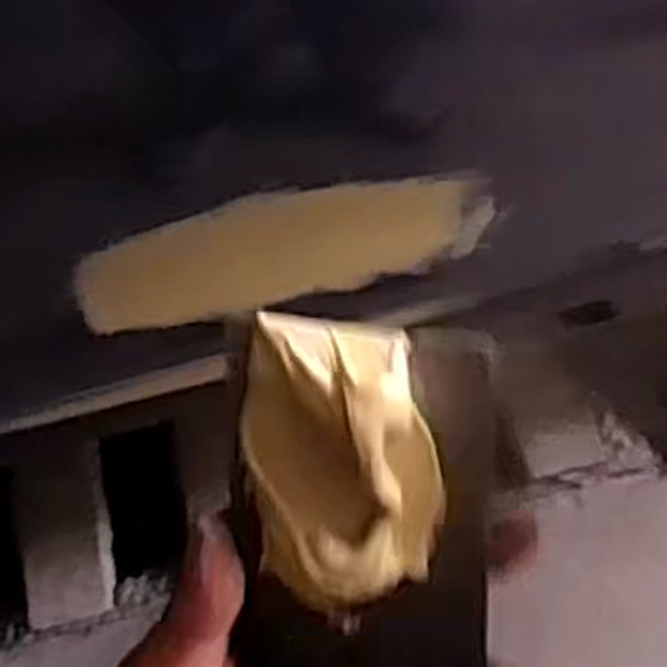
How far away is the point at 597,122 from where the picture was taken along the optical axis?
1413 millimetres

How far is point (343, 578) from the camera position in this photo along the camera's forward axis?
0.316 m

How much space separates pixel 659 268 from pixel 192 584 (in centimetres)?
125.6

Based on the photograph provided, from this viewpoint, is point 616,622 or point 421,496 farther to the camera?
point 616,622

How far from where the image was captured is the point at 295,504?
1.032 feet

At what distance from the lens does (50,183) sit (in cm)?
148.3

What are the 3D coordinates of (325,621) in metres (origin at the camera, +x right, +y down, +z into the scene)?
(-0.002, 0.080, 0.328)

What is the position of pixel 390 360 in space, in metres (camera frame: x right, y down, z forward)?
(0.015, 0.007, 0.301)

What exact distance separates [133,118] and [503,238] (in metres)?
0.503

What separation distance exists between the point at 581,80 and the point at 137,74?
21.90 inches

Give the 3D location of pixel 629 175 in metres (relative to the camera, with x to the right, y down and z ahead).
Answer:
(0.385, -0.205, 1.437)

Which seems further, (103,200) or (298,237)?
(103,200)

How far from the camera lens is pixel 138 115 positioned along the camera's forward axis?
144.4 cm

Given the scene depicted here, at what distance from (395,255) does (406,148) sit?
65.6cm

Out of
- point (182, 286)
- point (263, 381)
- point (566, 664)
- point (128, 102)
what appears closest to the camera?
point (263, 381)

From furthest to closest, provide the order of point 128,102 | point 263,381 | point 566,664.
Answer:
point 128,102
point 566,664
point 263,381

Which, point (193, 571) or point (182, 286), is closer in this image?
point (193, 571)

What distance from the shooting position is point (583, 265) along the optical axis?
149.8cm

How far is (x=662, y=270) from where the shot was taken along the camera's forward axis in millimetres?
1470

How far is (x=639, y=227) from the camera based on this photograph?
1.454 meters

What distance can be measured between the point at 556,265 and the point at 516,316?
0.300 ft

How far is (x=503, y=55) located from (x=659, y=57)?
19.6 centimetres

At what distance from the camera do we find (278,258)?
2.792 ft
